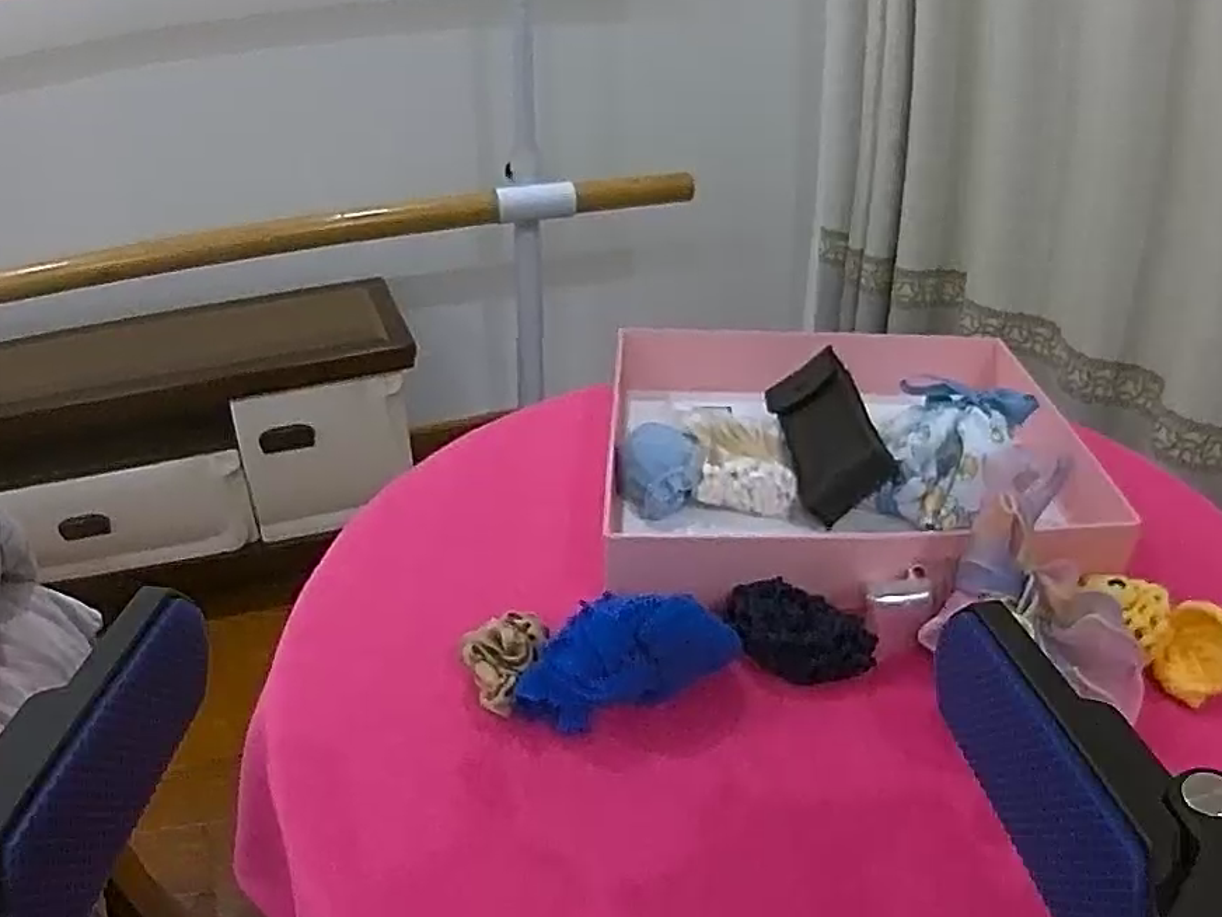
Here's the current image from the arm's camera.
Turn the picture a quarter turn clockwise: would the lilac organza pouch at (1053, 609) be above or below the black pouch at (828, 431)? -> Below
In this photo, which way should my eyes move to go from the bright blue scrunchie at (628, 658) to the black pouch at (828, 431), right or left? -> Right
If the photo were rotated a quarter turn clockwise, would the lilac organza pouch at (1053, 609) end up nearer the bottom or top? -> Bottom
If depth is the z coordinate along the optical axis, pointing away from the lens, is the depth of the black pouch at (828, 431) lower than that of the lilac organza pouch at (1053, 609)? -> No
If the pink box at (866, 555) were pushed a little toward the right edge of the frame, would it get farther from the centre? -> Yes
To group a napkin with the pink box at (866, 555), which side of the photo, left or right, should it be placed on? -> Right
